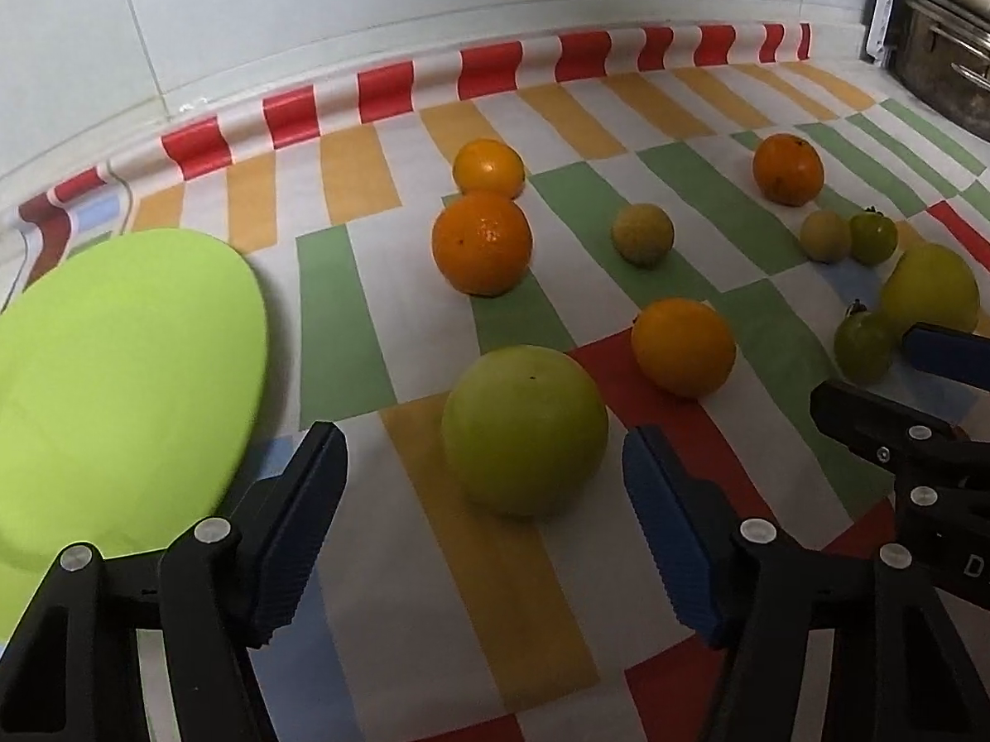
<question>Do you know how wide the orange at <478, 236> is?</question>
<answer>3.8 centimetres</answer>
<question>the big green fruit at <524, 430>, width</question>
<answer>4.6 centimetres</answer>
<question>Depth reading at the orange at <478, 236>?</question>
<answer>18.8 centimetres</answer>
